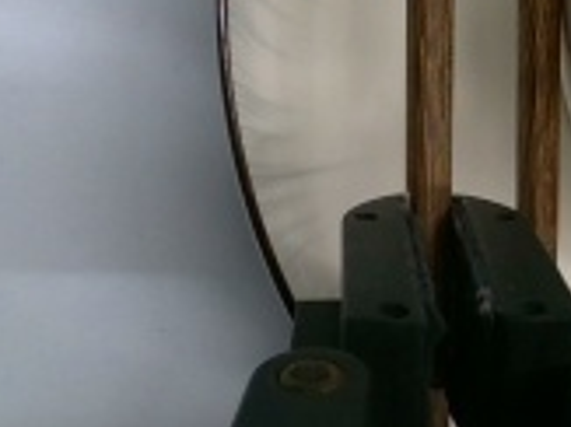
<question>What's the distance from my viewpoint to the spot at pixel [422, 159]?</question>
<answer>about 3.8 inches</answer>
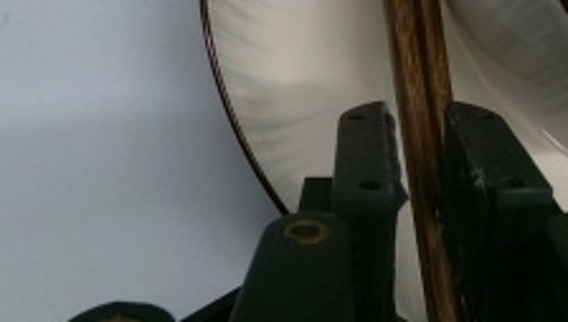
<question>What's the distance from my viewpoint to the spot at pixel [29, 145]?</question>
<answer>about 5.2 inches</answer>
